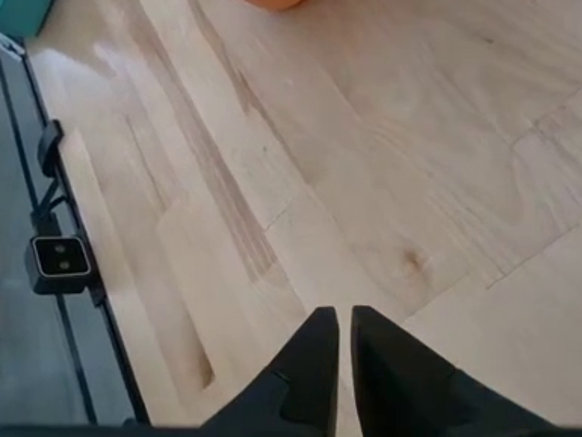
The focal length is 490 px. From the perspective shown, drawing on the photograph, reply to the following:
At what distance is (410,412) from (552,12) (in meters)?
0.199

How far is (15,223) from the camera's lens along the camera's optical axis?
2.599 meters

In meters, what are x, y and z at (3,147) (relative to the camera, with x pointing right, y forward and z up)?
(-1.627, 2.777, 0.401)

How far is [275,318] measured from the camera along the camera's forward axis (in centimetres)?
29.0

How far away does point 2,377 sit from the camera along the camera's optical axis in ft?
8.538

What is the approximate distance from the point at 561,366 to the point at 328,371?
6.29 inches

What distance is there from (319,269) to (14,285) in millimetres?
2750

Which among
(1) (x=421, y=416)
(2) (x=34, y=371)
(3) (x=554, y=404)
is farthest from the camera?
(2) (x=34, y=371)

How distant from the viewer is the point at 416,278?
0.234 m

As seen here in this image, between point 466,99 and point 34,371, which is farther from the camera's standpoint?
point 34,371

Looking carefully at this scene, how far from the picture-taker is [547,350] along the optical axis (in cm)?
19.4

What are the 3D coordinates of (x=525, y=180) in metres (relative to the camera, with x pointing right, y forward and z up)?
(0.098, 0.205, 0.016)

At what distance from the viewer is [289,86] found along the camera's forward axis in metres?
0.295

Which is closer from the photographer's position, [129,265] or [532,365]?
[532,365]

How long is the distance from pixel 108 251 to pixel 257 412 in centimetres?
39.6

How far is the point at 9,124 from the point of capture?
2.750 m

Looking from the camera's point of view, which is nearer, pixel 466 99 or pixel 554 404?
pixel 554 404

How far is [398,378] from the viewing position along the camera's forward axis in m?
0.070

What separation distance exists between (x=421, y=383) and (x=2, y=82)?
11.068ft

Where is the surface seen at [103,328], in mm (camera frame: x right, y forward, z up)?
(-163, 419, -96)

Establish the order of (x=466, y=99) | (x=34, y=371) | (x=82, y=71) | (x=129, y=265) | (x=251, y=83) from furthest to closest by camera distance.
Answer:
1. (x=34, y=371)
2. (x=82, y=71)
3. (x=129, y=265)
4. (x=251, y=83)
5. (x=466, y=99)

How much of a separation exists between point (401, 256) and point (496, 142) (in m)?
0.067

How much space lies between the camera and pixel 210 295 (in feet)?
1.082
